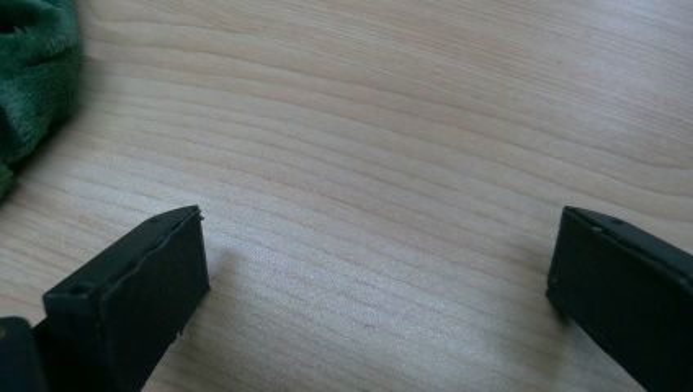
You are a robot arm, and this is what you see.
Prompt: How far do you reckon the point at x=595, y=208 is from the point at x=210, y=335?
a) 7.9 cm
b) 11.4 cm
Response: b

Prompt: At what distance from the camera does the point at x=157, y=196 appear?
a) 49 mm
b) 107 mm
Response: b

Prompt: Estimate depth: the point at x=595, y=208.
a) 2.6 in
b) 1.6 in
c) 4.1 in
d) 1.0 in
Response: c

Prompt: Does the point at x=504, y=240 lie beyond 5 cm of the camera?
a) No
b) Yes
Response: b

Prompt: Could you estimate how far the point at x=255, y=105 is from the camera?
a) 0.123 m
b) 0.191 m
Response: a

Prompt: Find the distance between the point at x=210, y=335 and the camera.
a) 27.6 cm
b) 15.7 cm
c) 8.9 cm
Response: c

